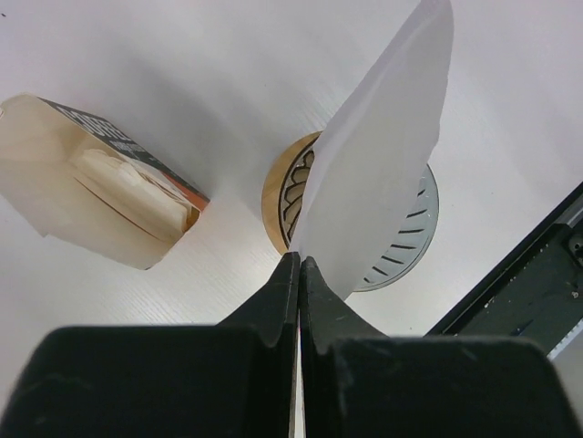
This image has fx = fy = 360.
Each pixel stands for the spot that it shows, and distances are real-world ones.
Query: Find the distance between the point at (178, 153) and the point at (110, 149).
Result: The distance is about 10.5 centimeters.
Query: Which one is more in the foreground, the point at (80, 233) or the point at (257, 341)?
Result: The point at (257, 341), it seems.
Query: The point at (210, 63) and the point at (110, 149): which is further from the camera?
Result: Farther: the point at (210, 63)
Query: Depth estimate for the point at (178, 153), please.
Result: 36.0 centimeters or so.
